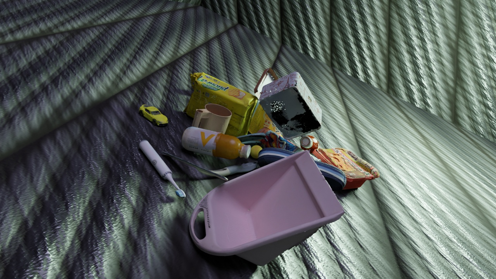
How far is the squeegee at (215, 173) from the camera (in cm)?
93.9
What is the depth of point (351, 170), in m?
1.091
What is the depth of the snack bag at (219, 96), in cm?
114.0
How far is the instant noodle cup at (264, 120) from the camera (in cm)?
125.6
